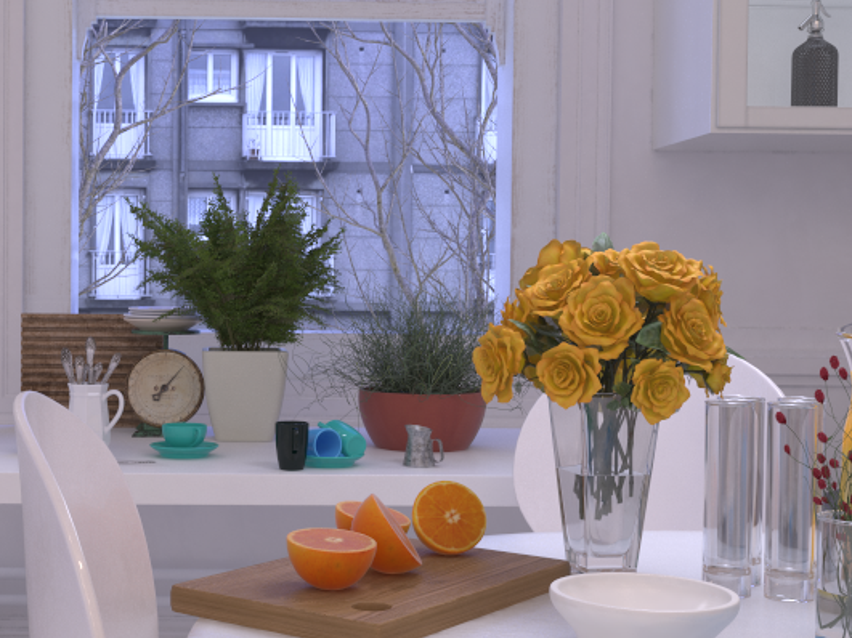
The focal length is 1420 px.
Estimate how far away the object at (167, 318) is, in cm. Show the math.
Edges: (123, 319), (202, 319)
True size ≈ 15.7 cm
Apparent size = 202 - 123 = 79 px
Depth = focal length * true size / apparent size = 1420 * 15.7 / 79 = 282.2 cm
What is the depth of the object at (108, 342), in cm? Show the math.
Edges: (20, 344), (164, 344)
True size ≈ 29.9 cm
Apparent size = 164 - 20 = 144 px
Depth = focal length * true size / apparent size = 1420 * 29.9 / 144 = 294.8 cm
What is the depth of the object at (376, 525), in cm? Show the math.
Edges: (290, 556), (484, 513)
True size ≈ 19.1 cm
Apparent size = sqrt((484 - 290)^2 + (556 - 513)^2) = 199 px
Depth = focal length * true size / apparent size = 1420 * 19.1 / 199 = 136.3 cm
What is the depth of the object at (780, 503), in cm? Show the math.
Edges: (749, 398), (745, 596)
True size ≈ 19.3 cm
Apparent size = sqrt((749 - 745)^2 + (596 - 398)^2) = 198 px
Depth = focal length * true size / apparent size = 1420 * 19.3 / 198 = 138.4 cm
